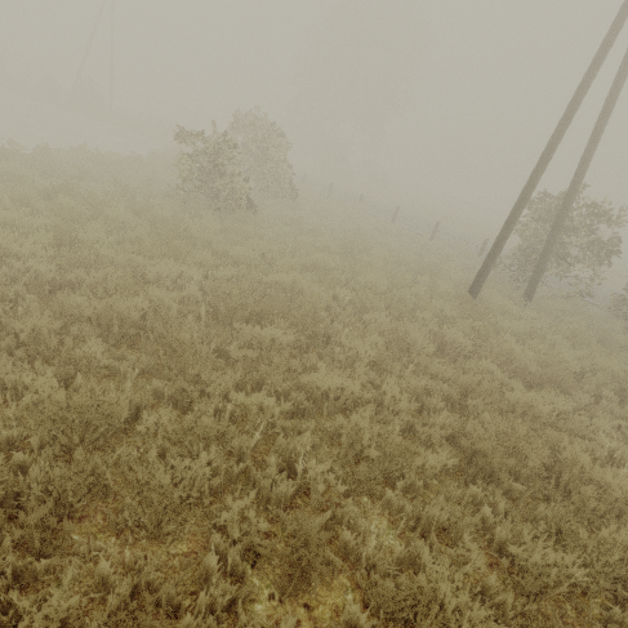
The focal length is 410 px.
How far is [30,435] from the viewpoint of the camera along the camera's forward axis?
369cm

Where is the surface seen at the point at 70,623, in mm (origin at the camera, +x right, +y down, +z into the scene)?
(-1484, 1879, 2386)

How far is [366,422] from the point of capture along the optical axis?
4.43m

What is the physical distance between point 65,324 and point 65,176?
8306mm

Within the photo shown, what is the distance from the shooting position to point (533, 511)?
4.61 metres

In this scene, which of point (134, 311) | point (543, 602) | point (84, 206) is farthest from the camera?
point (84, 206)

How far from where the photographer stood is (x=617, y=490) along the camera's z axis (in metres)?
4.56

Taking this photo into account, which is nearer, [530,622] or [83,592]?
[83,592]

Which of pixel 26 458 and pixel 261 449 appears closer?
pixel 26 458

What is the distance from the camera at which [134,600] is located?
107 inches

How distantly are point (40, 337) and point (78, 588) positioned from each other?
262 cm

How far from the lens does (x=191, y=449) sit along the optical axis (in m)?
3.83

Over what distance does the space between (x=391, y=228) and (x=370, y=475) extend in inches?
621

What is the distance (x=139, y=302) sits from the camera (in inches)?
214

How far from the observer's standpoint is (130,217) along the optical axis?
9281mm

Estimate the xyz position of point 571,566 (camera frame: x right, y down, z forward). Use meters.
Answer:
(2.21, 2.18, 3.64)

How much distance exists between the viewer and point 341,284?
9306 mm

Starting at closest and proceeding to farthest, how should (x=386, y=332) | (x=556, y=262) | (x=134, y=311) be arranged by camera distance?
1. (x=134, y=311)
2. (x=386, y=332)
3. (x=556, y=262)

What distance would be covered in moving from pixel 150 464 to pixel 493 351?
622 centimetres

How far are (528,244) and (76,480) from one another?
16682 mm

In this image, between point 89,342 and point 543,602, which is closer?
point 543,602
